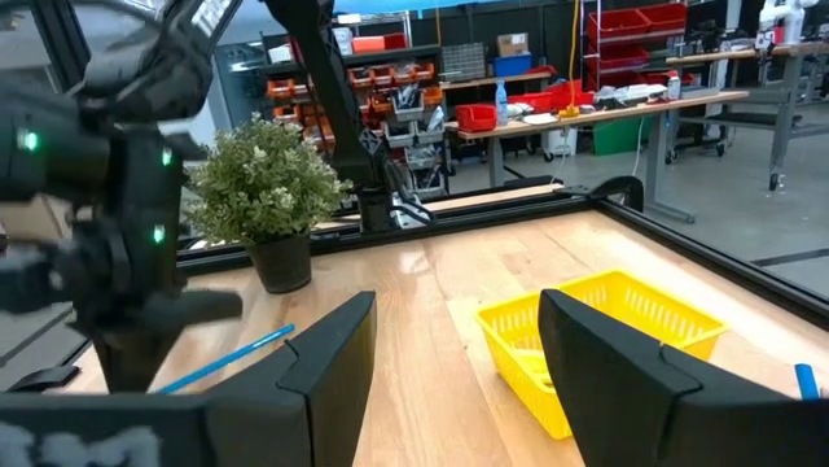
Compute the depth of the blue pen seen at column 197, row 375 in camera coordinates.
Answer: approximately 390 mm
What's the depth of the plant in this frame?
Answer: approximately 481 mm
To have my jaws aim straight at the blue pen seen at column 197, row 375, which way in my camera view: up or down?
Answer: down
Along the gripper's pointing direction, would the yellow basket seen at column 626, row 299 lie beyond a 390 mm advance?
Answer: no
